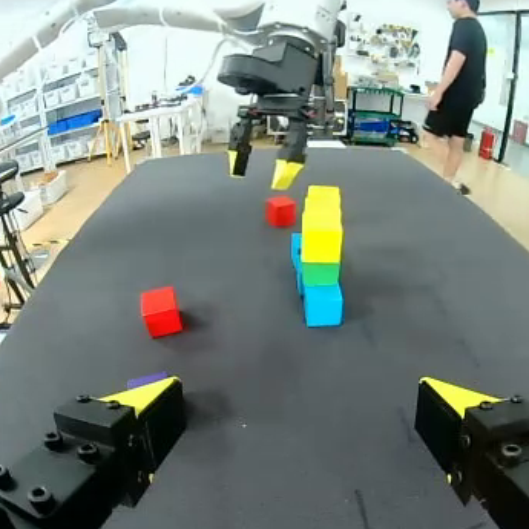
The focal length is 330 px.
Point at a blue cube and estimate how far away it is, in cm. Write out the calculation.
Position in the image: (324, 299)
Opposite edges: (304, 305), (342, 305)
Apparent size = 342 − 304 = 38 px
True size ≈ 3.2 cm
Distance = focal length × true size ÷ apparent size = 330 × 3.2 ÷ 38 = 27.8 cm
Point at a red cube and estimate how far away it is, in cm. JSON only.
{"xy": [160, 312], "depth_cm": 24.6}
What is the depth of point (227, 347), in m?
0.26
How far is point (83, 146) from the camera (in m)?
3.50
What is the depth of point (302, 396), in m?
0.22
